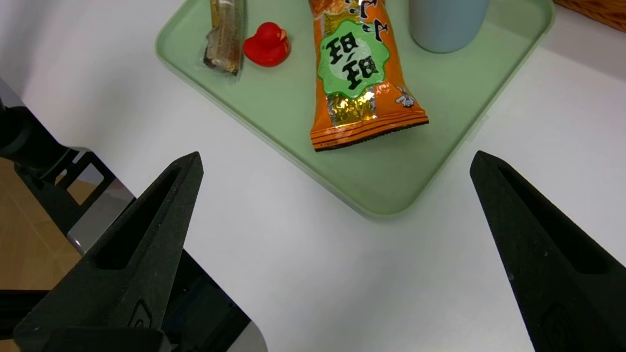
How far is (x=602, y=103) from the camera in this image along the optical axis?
12.01 inches

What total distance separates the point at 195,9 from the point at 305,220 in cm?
32.2

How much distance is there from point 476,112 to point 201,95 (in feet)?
0.982

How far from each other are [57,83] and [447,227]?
541 mm

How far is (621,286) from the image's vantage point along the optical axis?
0.223ft

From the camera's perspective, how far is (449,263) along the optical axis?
29.7 cm

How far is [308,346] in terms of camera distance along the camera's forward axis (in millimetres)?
305

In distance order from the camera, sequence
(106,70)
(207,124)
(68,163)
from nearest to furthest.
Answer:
(207,124) < (106,70) < (68,163)

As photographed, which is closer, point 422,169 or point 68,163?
point 422,169

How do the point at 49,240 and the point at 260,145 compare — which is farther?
the point at 49,240

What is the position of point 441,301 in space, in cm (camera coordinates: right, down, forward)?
(10.7, 10.4, 29.0)

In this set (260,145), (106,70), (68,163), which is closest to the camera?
(260,145)

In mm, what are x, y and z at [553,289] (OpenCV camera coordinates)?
(51, 24, 75)

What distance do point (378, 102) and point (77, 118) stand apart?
398 millimetres

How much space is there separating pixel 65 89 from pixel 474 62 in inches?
20.49

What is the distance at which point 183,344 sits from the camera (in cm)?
45.9

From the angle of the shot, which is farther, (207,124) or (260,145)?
(207,124)

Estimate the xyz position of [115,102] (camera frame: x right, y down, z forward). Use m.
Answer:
(-0.256, -0.095, 0.446)

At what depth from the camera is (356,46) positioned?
320mm

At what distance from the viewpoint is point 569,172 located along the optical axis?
29.5 centimetres

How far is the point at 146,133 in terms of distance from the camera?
419 mm

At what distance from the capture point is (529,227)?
8.4 cm

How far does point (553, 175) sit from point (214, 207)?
317 millimetres
